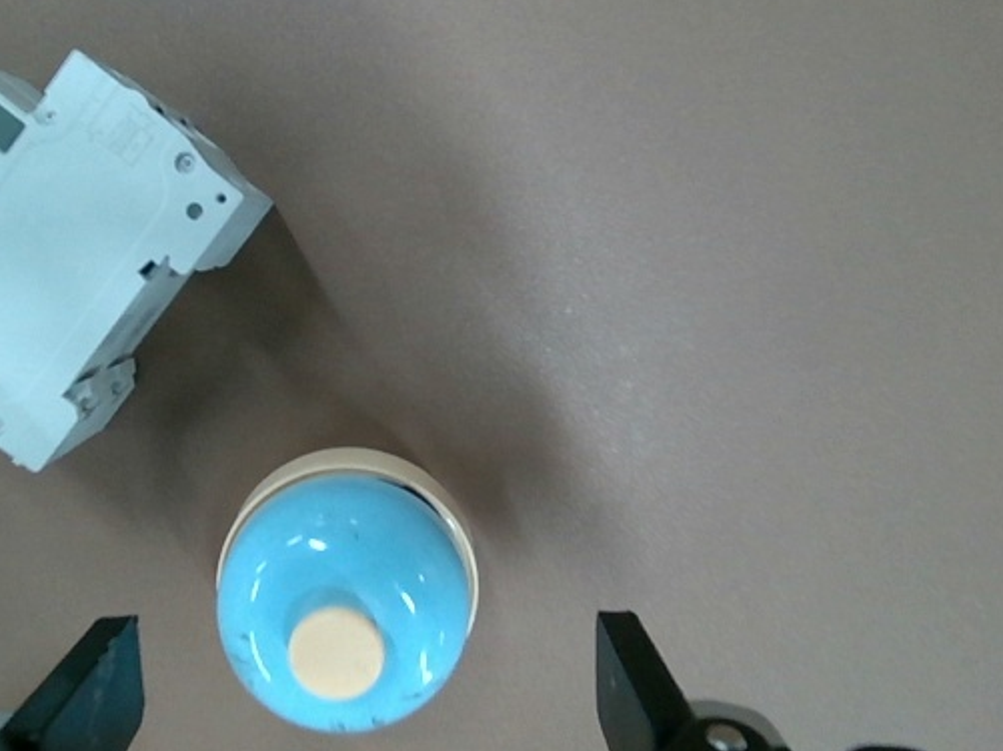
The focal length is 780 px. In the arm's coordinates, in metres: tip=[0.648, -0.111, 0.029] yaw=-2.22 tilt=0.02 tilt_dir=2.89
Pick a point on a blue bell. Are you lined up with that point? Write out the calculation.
Blue bell: at (345, 613)
Spot straight below the gripper: (367, 627)
Offset right in the image ≈ -0.004 m
Offset up in the image ≈ 0.006 m
Image right, in the arm's axes = (cos(yaw), sin(yaw)) = (cos(-2.22), sin(-2.22)) = (-0.605, -0.797)
Image up, in the arm's axes = (-sin(yaw), cos(yaw)) = (0.797, -0.605)
Move = offset right · image right + offset up · image up = -0.004 · (-0.605, -0.797) + 0.006 · (0.797, -0.605) = (0.007, 0.000) m
Target = tip + move = (0.648, -0.111) + (0.007, 0.000) = (0.655, -0.111) m
Length of the move = √(0.007² + 0.000²) = 0.007 m
Lined up (within 0.02 m)? 0.007 < 0.02, so yes
